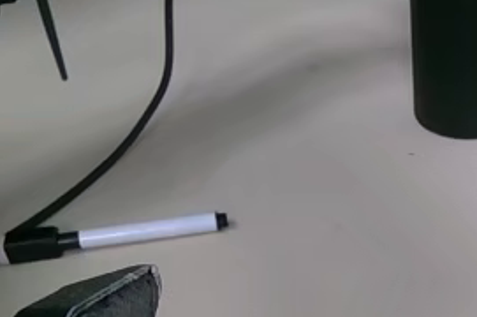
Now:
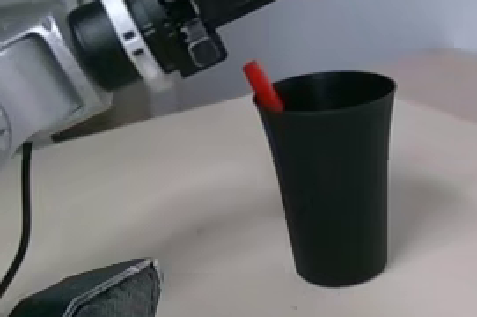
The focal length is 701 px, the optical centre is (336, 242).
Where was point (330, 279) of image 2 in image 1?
[451, 128]
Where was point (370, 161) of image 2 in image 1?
out of view
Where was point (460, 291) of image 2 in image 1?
out of view
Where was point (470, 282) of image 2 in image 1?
out of view
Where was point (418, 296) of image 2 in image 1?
out of view
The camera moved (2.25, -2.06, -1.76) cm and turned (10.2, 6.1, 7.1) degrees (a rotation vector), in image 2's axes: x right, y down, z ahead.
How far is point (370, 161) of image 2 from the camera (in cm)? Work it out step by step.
Same point in image 1: out of view, so can't triangulate
Depth by eye ~ 39.5 cm
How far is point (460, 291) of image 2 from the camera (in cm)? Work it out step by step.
Same point in image 1: out of view, so can't triangulate
Depth by eye ~ 41.3 cm
